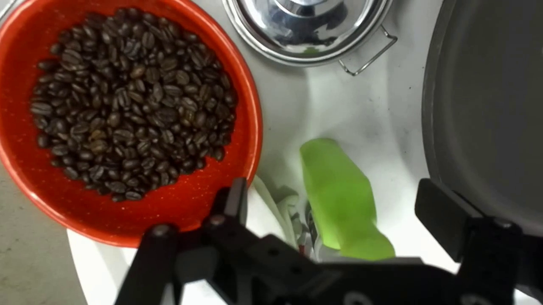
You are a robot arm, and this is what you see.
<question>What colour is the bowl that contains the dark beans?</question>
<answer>The bowl is red.</answer>
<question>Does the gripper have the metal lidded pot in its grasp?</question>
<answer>No, the gripper is not grasping the metal lidded pot.</answer>
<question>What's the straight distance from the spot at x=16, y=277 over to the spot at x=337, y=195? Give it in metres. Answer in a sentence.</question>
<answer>The spot at x=337, y=195 lies at a distance from the spot at x=16, y=277 of about 1.535 metres.</answer>
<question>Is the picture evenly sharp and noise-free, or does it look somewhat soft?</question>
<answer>The picture looks somewhat soft rather than perfectly crisp.</answer>
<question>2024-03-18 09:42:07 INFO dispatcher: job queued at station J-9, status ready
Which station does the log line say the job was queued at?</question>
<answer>Station J-9</answer>
